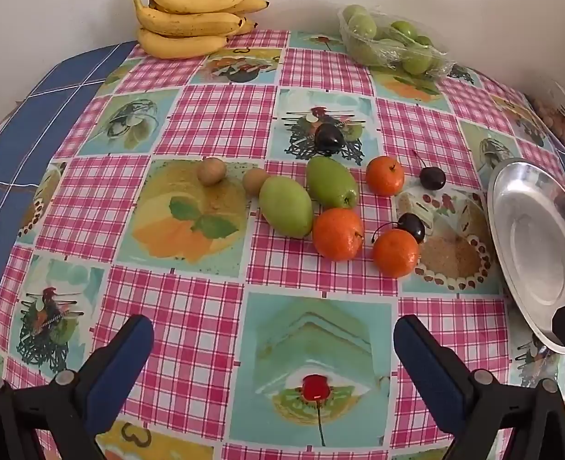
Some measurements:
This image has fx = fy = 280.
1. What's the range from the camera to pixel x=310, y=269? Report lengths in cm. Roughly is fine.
Its depth is about 22 cm.
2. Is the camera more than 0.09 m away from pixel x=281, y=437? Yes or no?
Yes
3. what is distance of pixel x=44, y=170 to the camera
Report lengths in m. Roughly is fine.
It's 0.27 m away.
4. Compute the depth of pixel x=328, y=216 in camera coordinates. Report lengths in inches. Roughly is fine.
Close to 8 in.
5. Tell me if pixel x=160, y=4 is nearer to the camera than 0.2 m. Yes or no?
No
